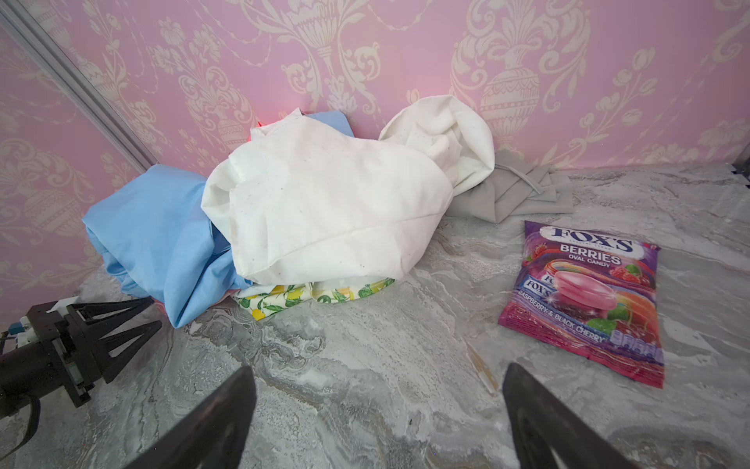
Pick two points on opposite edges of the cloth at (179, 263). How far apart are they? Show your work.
Real size ≈ 20.1 cm
Endpoints: (130, 182), (206, 308)
Apparent size = √((206 − 130)² + (308 − 182)²) = 147 px
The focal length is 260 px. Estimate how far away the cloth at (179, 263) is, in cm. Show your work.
Distance = focal length × real size / apparent size = 260 × 20.1 / 147 = 35.6 cm
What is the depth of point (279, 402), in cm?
29.6
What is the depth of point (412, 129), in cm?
35.5
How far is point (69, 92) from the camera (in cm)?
57.8
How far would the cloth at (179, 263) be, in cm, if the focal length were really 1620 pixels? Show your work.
Distance = focal length × real size / apparent size = 1620 × 20.1 / 147 = 221.5 cm
